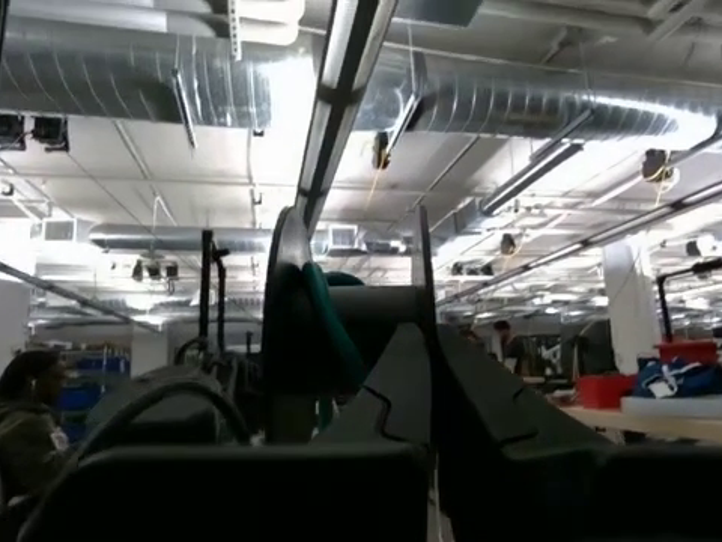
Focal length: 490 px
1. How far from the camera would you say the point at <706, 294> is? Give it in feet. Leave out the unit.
13.1
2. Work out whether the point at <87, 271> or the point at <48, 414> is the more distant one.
point at <87, 271>
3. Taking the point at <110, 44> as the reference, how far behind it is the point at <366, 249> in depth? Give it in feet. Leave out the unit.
10.8
